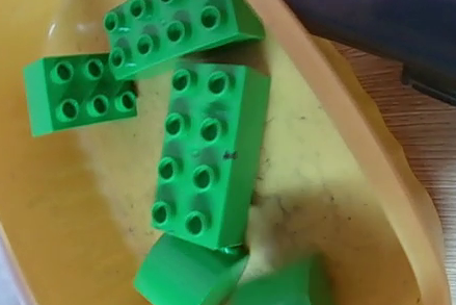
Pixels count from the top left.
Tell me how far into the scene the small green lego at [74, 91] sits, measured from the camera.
approximately 176mm
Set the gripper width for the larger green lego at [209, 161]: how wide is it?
approximately 36mm
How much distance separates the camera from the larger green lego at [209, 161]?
approximately 152mm
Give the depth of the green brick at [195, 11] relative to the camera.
approximately 146mm
